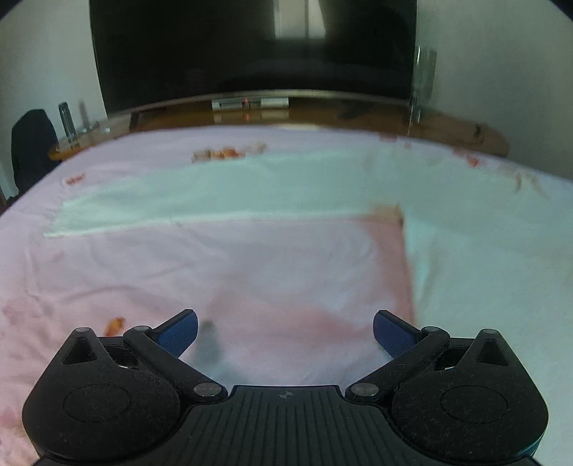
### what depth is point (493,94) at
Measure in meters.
0.746 meters.

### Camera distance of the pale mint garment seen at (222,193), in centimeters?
25.5 centimeters.

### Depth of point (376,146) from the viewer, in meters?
0.349 meters.

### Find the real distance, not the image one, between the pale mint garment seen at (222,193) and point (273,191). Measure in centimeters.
5.0 centimeters.

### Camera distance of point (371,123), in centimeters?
70.1 centimeters.

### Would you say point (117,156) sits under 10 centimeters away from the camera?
Nope.

